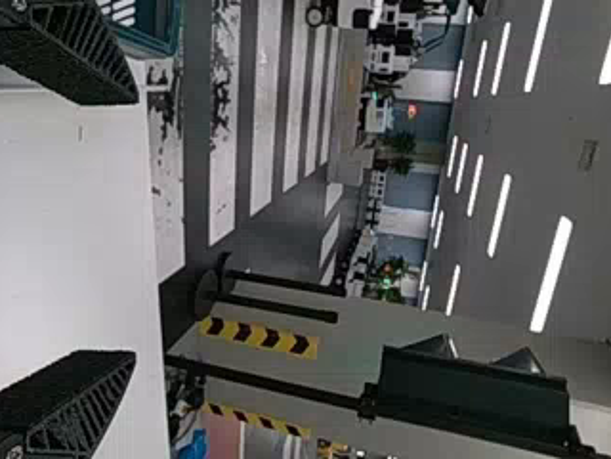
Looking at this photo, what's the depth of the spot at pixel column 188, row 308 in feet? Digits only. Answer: 8.3
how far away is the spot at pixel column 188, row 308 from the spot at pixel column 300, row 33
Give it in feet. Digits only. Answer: 9.6
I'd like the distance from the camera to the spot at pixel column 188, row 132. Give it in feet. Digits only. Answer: 7.2
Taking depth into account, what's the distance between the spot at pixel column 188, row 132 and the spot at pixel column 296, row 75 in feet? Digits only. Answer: 7.2
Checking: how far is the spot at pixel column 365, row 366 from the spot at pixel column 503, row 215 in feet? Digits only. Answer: 14.2
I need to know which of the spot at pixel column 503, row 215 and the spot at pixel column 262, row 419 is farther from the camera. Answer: spot at pixel column 503, row 215
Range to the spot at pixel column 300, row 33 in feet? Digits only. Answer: 13.2
